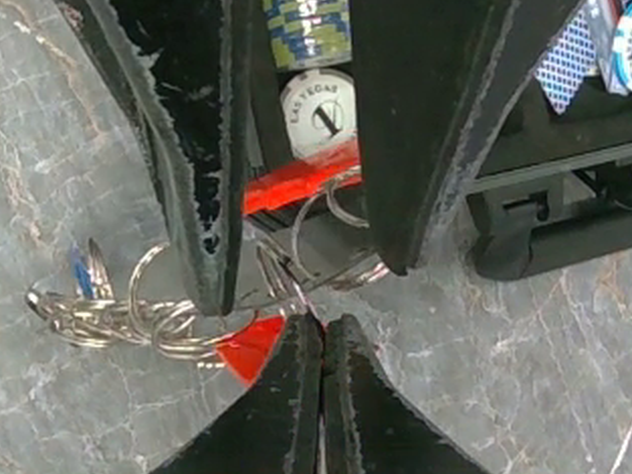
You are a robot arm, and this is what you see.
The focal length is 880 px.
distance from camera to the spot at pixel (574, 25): 13.5 inches.
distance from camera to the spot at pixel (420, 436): 3.7 inches.
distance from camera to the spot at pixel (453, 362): 15.6 inches.
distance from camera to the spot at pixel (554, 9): 3.9 inches.
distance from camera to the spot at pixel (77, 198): 13.4 inches.
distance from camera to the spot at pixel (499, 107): 4.4 inches.
